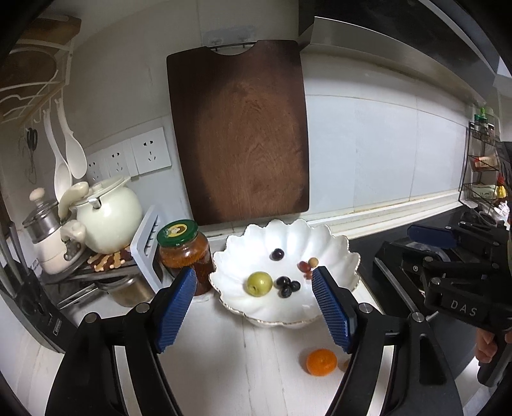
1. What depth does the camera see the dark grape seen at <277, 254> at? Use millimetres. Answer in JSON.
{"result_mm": 437}
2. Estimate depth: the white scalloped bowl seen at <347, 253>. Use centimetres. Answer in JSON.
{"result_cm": 36.3}
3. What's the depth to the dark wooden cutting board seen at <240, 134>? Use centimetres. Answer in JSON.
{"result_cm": 36.2}
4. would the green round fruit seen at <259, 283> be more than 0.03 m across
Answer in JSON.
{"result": true}
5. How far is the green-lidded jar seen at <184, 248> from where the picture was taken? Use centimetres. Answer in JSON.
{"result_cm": 33.1}
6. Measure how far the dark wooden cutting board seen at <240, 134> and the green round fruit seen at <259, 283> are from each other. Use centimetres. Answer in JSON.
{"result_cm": 28.4}
